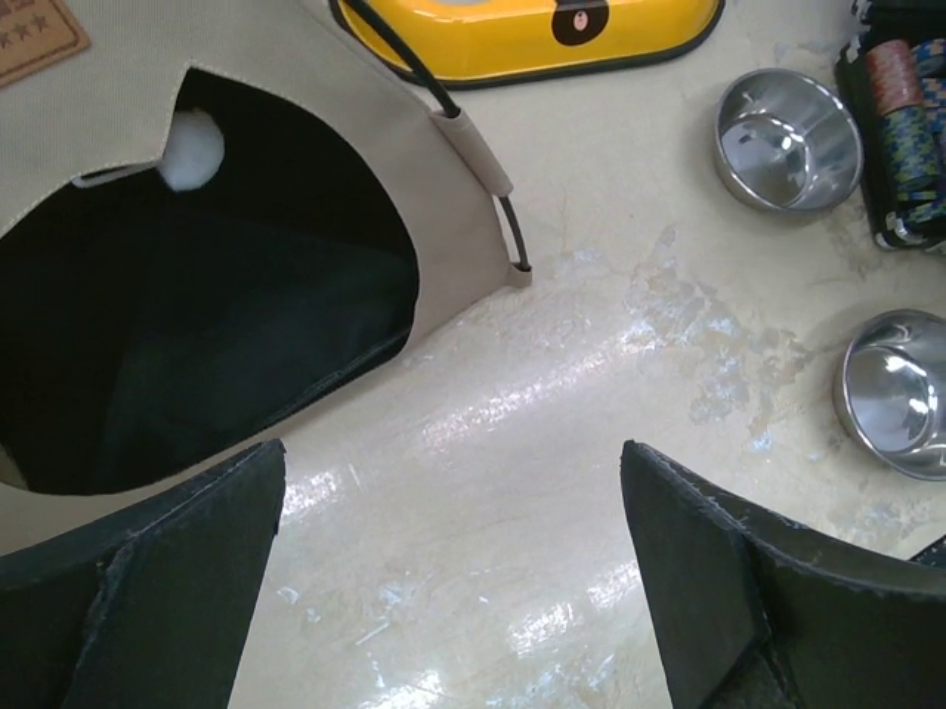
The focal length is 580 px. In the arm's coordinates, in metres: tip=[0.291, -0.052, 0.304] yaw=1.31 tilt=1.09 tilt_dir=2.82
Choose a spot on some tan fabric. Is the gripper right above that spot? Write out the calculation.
Tan fabric: pixel (90, 114)
Spot straight below the gripper: (425, 485)
Error right in the picture ≈ -0.132 m
Error up in the picture ≈ 0.126 m
Picture right, in the arm's axes = (cos(yaw), sin(yaw)) = (cos(1.31), sin(1.31)) = (0.258, 0.966)
Picture up, in the arm's axes = (-sin(yaw), cos(yaw)) = (-0.966, 0.258)
Move = error right * picture right + error up * picture up = -0.132 * (0.258, 0.966) + 0.126 * (-0.966, 0.258) = (-0.156, -0.095) m
Goal = tip + move = (0.291, -0.052) + (-0.156, -0.095) = (0.135, -0.147) m
Length of the move = sqrt((-0.156)^2 + (-0.095)^2) = 0.183 m
Lined up (within 0.02 m)? 0.183 >= 0.02, so no
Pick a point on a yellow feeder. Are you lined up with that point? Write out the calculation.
Yellow feeder: pixel (475, 43)
Spot straight below the gripper: (425, 485)
Error right in the picture ≈ 0.032 m
Error up in the picture ≈ 0.357 m
Picture right, in the arm's axes = (cos(yaw), sin(yaw)) = (cos(1.31), sin(1.31)) = (0.258, 0.966)
Picture up, in the arm's axes = (-sin(yaw), cos(yaw)) = (-0.966, 0.258)
Move = error right * picture right + error up * picture up = 0.032 * (0.258, 0.966) + 0.357 * (-0.966, 0.258) = (-0.337, 0.123) m
Goal = tip + move = (0.291, -0.052) + (-0.337, 0.123) = (-0.046, 0.071) m
Length of the move = sqrt((-0.337)^2 + 0.123^2) = 0.359 m
Lined up (within 0.02 m)? 0.359 >= 0.02, so no
